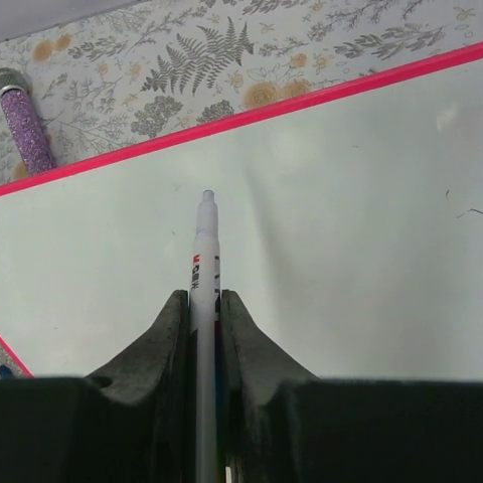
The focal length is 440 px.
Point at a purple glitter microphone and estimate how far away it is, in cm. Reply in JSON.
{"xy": [23, 126], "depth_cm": 60.0}
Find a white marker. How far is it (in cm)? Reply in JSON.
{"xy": [205, 253], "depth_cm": 14.6}
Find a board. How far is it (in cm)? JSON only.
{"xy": [380, 253], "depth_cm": 25.4}
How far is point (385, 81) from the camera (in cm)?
20.4
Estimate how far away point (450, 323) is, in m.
0.264
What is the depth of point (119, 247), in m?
0.294
